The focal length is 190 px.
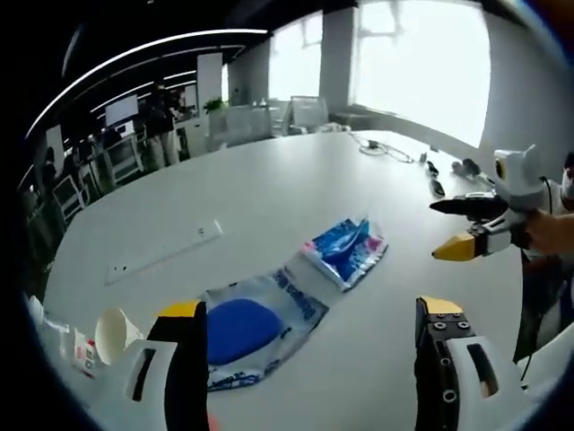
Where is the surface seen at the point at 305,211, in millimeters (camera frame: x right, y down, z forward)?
(-1, -21, 410)

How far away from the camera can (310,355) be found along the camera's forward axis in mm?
183

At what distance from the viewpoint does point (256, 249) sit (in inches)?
12.45

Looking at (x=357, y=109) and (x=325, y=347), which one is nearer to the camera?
(x=325, y=347)

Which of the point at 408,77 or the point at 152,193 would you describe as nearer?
the point at 152,193

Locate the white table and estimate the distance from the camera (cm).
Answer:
(287, 189), 48.7 cm

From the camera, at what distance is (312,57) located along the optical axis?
2.289 m

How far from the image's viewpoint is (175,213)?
391 millimetres

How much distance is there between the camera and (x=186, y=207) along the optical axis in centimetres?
40.9

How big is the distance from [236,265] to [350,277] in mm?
179

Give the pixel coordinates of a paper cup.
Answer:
[112,330]

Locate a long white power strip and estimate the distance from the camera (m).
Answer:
(166, 255), 0.285 m

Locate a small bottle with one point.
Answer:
(66, 346)

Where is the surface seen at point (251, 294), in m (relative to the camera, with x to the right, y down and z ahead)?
(-0.073, 0.097, 0.235)

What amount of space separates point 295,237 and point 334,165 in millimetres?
385

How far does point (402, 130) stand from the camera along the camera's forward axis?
1.734 metres

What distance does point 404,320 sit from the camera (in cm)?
21.4

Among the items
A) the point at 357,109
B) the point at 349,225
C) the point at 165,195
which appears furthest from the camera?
the point at 357,109

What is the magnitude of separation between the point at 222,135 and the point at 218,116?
0.727ft

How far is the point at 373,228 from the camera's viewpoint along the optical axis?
0.356 metres

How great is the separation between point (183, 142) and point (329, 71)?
2.328 m
